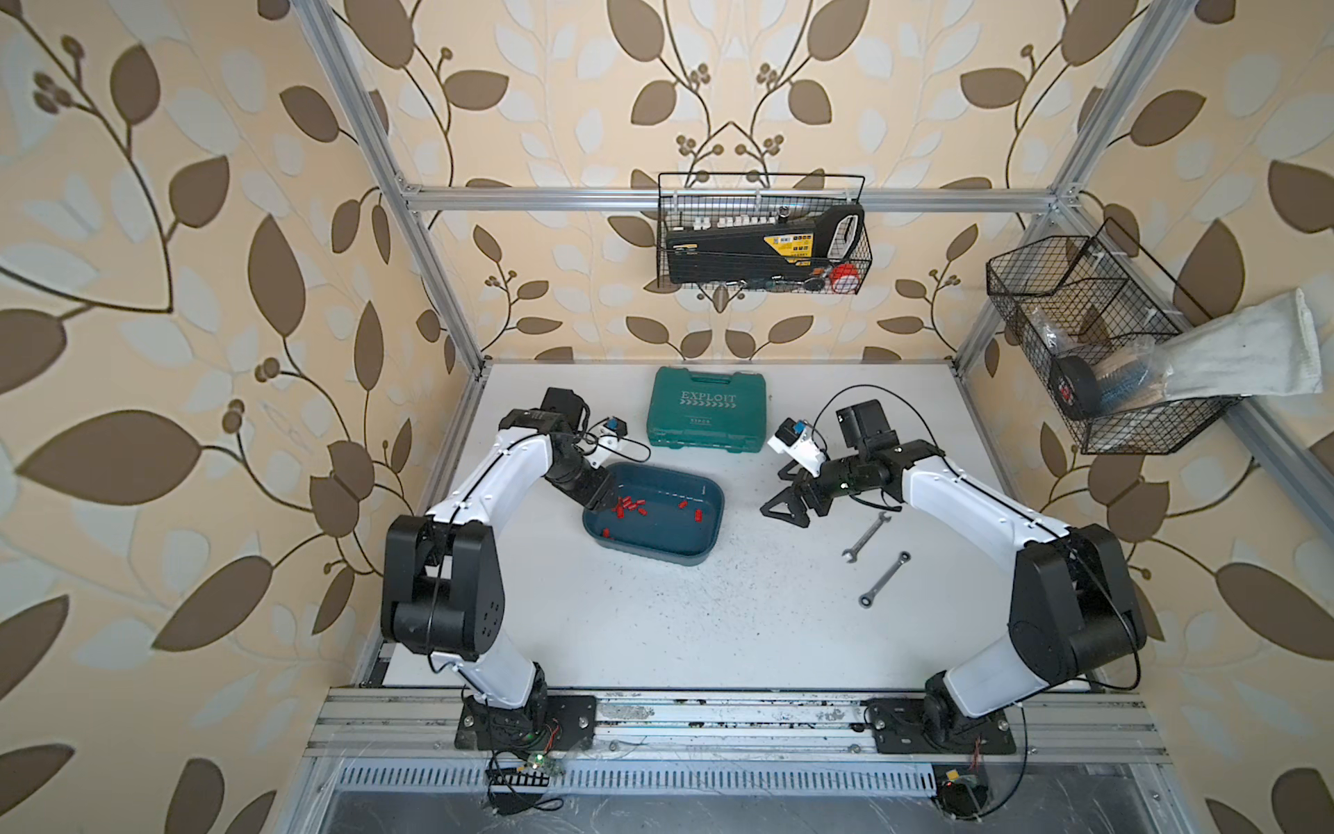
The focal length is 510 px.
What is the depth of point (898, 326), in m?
1.189
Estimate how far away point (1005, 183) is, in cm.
92.7
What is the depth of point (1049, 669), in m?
0.462
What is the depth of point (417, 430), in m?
1.016
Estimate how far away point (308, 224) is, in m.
0.740
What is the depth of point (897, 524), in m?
0.963
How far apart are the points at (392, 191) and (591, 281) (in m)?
0.386
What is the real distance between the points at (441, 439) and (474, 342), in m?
0.245
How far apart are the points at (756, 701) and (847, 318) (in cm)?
80.7
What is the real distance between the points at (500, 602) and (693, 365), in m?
0.836
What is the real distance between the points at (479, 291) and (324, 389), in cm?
42.6
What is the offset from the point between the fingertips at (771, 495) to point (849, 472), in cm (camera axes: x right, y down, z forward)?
9.6, -5.0, -11.0
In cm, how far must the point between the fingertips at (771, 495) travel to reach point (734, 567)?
15.9
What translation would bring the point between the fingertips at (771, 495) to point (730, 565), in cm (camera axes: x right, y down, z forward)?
-6.4, 13.4, 5.7
